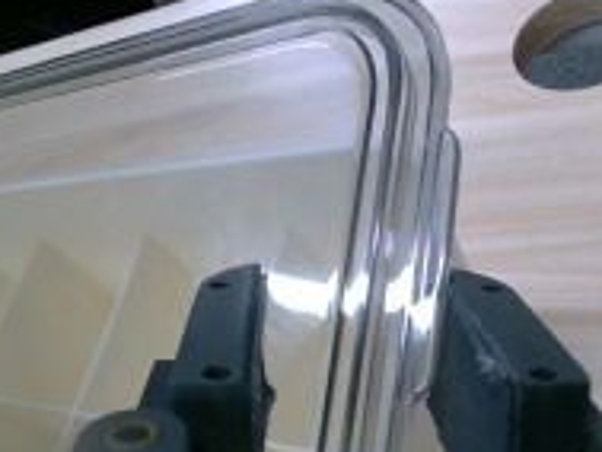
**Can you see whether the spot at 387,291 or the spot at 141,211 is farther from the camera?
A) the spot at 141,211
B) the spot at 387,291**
A

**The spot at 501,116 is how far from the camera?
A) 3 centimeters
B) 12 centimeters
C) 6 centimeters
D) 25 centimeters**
D

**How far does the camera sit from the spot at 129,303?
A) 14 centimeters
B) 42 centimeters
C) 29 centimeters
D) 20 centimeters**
D

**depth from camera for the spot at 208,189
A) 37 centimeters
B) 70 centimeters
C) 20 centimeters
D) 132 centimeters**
C

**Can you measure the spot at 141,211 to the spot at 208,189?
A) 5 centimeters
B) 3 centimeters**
B

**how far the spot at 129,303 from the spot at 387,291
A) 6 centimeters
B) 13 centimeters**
B

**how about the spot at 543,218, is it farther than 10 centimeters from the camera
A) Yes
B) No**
A

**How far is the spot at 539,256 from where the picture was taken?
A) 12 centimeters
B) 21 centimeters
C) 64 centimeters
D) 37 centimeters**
B

